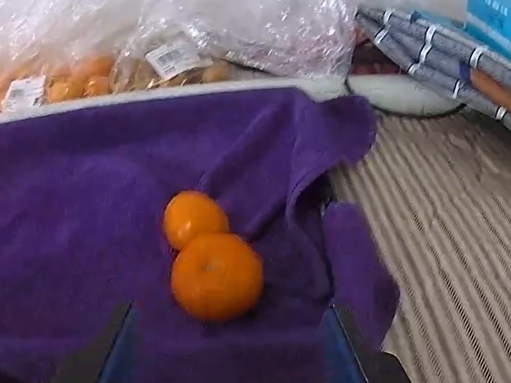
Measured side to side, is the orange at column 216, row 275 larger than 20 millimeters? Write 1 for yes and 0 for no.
1
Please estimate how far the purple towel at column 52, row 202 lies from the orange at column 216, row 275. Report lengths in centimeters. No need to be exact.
approx. 16 centimeters
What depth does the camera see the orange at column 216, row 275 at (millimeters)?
approx. 181 millimeters
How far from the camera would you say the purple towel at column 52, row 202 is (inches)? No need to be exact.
approx. 11 inches
